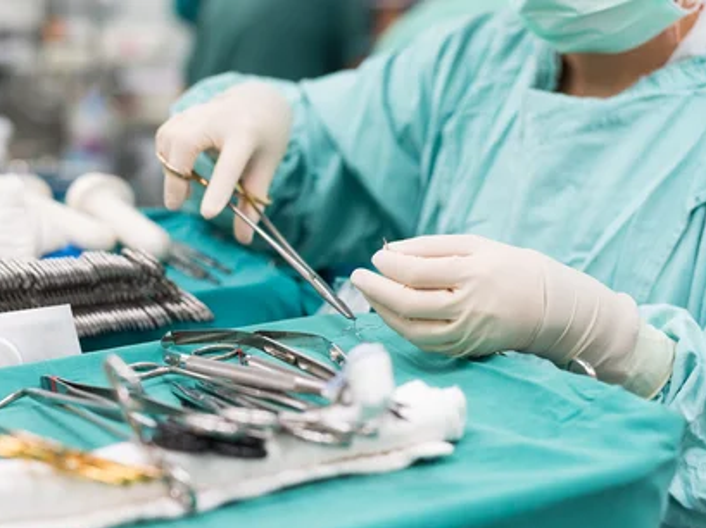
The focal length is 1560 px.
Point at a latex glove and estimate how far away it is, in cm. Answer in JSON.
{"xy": [511, 308], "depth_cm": 101.4}
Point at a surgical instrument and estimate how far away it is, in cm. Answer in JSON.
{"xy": [147, 418], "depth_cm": 88.2}
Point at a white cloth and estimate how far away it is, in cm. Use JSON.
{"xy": [85, 506], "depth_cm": 82.1}
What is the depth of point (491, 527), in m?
0.829
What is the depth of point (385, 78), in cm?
150.1
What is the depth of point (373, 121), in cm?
148.2
